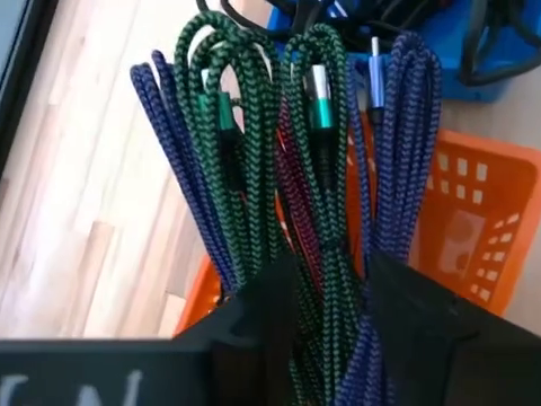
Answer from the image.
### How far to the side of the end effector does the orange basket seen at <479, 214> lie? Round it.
Approximately 7cm right.

